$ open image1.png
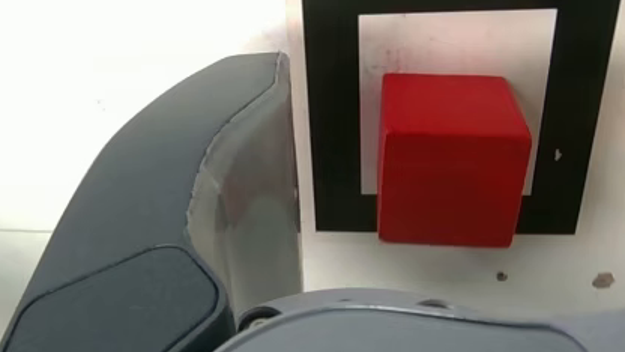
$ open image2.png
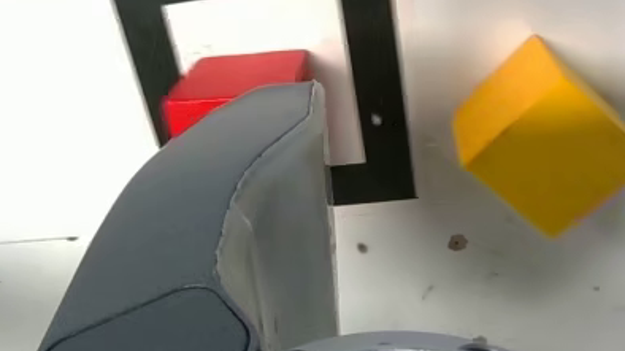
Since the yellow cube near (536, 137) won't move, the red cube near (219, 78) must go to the right in the image to meet it.
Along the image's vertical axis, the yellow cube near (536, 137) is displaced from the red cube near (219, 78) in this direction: down.
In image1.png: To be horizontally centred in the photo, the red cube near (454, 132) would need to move left.
